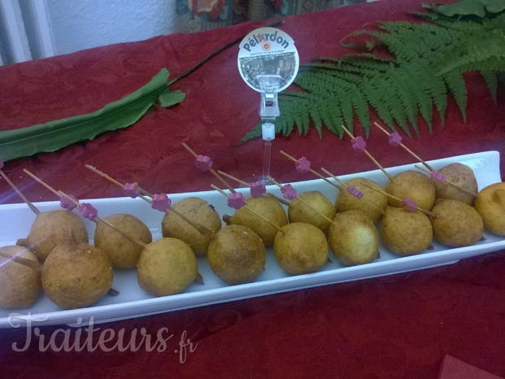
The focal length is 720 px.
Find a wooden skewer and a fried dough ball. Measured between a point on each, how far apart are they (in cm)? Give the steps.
Wooden skewer: at (150, 200), depth ≈ 47.5 cm
Fried dough ball: at (54, 232), depth ≈ 45.1 cm
Difference across the image ≈ 6.0 cm
Depth difference = 47.5 - 45.1 = 2.4 cm
Straight-line distance = sqrt(difference across the image^2 + depth difference^2) = sqrt(6.0^2 + 2.4^2) = 6.5 cm
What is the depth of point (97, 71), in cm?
64.4
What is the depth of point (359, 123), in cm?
60.0
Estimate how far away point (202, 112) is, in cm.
60.5
